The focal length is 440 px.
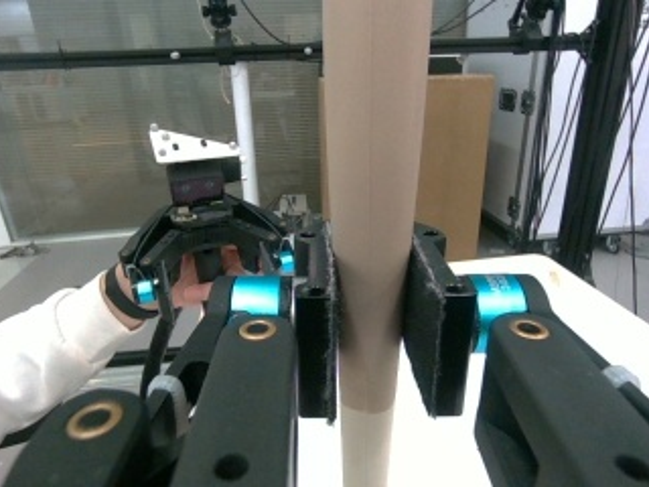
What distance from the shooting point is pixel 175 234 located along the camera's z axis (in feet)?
1.112

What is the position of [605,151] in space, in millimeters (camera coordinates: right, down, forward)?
(832, -274, 1304)

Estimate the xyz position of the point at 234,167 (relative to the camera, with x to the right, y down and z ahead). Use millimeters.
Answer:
(-73, -61, 355)

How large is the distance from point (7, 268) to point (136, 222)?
2.347ft

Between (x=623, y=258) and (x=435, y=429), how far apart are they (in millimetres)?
2348

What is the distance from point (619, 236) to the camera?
8.105 ft

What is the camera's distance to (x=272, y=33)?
244.9 cm

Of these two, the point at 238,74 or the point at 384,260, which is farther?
the point at 238,74

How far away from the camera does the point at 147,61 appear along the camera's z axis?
1.098 m

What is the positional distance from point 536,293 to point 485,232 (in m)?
2.596

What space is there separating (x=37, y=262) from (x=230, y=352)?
9.174 ft

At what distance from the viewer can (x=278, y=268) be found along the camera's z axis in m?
0.311

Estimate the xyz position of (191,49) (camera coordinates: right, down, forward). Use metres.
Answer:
(-0.337, -0.491, 1.108)

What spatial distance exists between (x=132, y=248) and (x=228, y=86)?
2.436 meters

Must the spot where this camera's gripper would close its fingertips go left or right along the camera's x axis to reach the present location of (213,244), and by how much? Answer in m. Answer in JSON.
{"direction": "left", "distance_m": 0.099}

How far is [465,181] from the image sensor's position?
6.647 feet

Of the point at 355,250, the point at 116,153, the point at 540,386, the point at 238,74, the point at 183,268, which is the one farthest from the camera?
the point at 116,153

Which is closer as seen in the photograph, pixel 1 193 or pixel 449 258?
pixel 449 258

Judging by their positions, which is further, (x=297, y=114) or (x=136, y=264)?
(x=297, y=114)

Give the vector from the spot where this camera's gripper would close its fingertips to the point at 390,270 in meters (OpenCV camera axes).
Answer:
(0.006, -0.001, -0.020)

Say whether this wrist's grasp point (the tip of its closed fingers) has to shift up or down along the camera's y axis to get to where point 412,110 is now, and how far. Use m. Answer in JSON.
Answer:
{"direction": "up", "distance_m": 0.030}

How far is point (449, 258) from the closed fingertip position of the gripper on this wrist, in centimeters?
212.2

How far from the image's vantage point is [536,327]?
0.230ft

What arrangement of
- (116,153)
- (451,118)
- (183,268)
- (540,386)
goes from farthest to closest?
(116,153) > (451,118) > (183,268) > (540,386)

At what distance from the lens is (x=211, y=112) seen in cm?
259.9

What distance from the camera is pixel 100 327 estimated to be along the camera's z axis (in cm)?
43.3

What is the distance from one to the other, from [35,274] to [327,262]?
2.627 m
